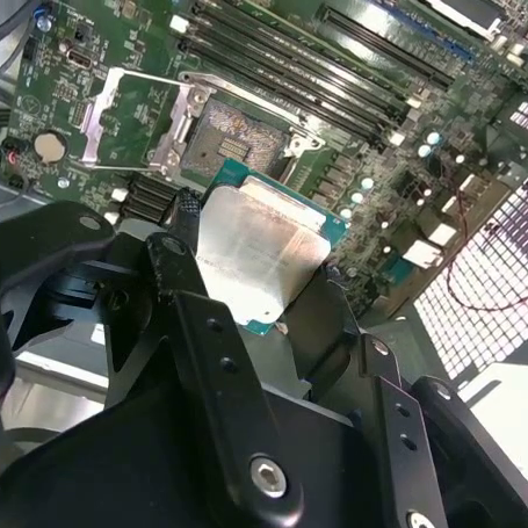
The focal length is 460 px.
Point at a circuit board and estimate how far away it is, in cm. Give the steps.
Pixel: (361, 103)
Endpoints: (6, 157), (485, 157)
Apparent span = 485 - 6 = 479 px
Real span ≈ 31.7 cm
Depth = focal length · real span / apparent span = 460 · 31.7 / 479 = 30.4 cm
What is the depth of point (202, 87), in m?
0.28
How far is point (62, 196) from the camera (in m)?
0.33
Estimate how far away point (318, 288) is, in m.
0.14
